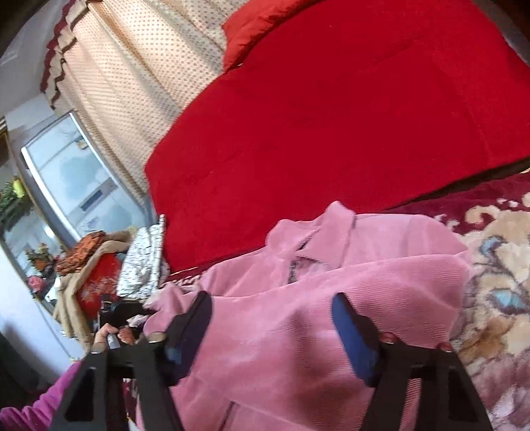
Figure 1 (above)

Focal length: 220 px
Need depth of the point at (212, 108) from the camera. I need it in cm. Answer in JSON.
{"answer_cm": 57.3}
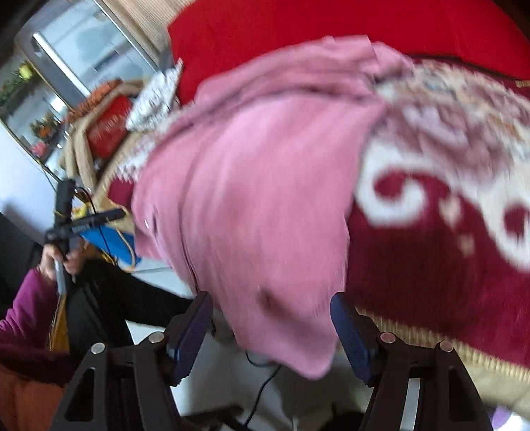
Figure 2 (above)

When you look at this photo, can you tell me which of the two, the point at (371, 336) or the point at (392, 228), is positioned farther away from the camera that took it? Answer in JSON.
{"answer": "point at (392, 228)"}
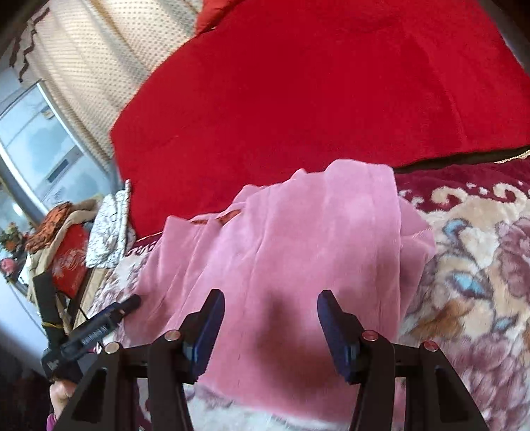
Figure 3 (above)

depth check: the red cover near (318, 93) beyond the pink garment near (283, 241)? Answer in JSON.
{"answer": true}
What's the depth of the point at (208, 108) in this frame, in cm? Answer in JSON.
{"answer_cm": 46.1}
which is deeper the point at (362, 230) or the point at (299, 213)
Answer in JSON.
{"answer": "point at (299, 213)"}
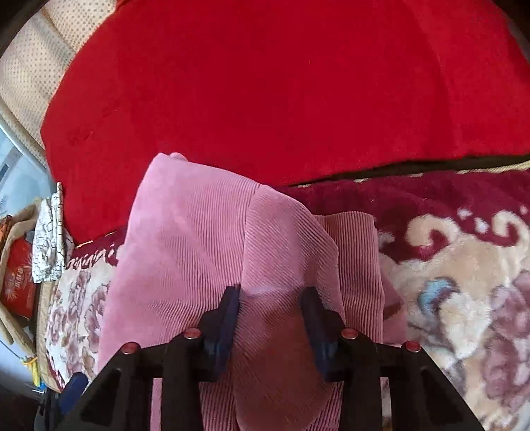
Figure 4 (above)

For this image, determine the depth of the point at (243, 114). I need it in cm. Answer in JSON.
{"answer_cm": 24.5}
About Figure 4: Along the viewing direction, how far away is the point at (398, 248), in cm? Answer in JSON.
{"answer_cm": 15.0}
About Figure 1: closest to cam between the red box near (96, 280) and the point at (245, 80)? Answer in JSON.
{"answer": "point at (245, 80)"}
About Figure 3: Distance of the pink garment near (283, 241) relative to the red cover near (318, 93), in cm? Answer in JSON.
{"answer_cm": 28.7}
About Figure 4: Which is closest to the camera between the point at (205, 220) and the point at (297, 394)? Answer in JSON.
{"answer": "point at (297, 394)"}
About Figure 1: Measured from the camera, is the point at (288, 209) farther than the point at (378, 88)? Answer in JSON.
{"answer": true}
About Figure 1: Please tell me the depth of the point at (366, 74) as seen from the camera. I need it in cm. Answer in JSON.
{"answer_cm": 30.9}
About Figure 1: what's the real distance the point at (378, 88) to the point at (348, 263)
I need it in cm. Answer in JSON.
{"answer_cm": 31.5}
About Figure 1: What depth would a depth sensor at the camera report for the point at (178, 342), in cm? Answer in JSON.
{"answer_cm": 6.7}
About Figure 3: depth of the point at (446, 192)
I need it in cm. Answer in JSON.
{"answer_cm": 20.0}
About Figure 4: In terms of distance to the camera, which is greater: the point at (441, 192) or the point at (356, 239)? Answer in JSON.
{"answer": "point at (441, 192)"}
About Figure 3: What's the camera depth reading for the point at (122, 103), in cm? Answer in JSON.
{"answer_cm": 79.7}
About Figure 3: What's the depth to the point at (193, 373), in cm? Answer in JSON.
{"answer_cm": 6.2}
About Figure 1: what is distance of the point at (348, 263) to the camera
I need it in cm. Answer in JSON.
{"answer_cm": 21.9}
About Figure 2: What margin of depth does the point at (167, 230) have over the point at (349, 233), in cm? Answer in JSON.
{"answer_cm": 12.9}
